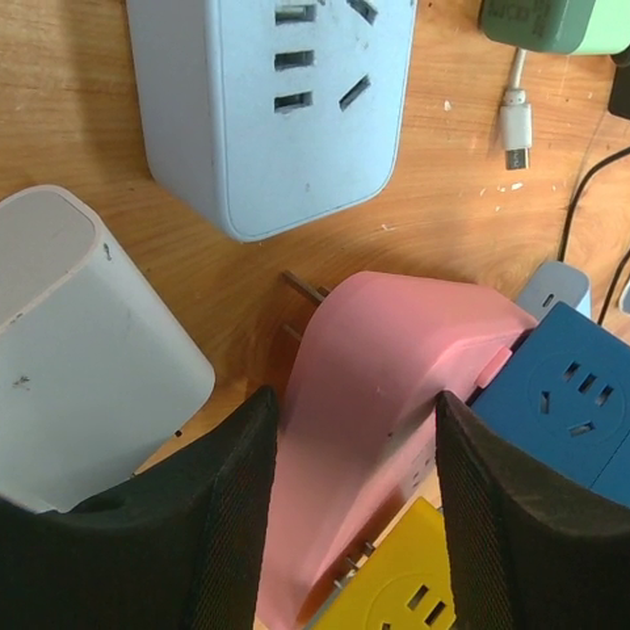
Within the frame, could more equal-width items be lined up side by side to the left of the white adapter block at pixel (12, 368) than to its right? No.
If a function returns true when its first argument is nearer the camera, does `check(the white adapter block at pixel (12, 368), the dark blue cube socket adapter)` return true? Yes.
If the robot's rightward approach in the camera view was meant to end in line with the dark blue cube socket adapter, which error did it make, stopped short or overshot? Stopped short.
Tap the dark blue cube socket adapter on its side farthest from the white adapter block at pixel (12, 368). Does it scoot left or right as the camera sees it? Left.
